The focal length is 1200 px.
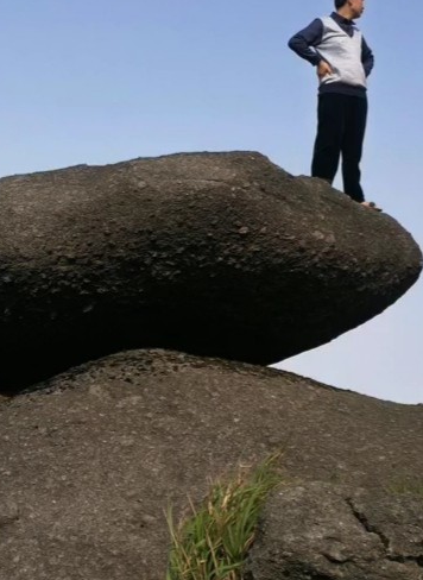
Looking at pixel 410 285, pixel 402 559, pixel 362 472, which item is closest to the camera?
pixel 402 559

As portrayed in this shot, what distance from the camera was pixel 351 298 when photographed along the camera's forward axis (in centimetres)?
751

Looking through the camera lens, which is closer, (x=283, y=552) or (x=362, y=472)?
(x=283, y=552)

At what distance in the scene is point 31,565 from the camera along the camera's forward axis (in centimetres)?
592

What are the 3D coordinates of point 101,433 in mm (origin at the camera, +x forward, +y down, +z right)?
(6597, 782, -602)

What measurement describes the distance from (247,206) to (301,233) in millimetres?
372

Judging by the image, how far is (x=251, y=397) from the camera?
6.92 meters

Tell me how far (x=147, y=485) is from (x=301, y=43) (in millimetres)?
3689

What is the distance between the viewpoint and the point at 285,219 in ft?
22.9

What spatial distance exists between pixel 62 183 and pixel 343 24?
8.97 feet

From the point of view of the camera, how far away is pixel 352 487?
17.6ft

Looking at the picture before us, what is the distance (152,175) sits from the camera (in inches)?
274

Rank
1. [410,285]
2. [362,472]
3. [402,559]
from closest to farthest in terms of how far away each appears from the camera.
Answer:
[402,559] < [362,472] < [410,285]

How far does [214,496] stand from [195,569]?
0.49m

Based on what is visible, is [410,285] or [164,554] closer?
[164,554]

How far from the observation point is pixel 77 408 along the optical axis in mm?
6795

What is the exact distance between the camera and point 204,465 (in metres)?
6.34

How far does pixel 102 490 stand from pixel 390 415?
1813 mm

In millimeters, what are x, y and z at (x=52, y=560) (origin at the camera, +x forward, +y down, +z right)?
(5921, 1320, -777)

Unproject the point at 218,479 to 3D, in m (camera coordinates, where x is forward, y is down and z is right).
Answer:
(6.04, 0.94, 0.03)

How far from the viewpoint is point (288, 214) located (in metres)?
7.02

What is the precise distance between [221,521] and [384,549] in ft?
2.58
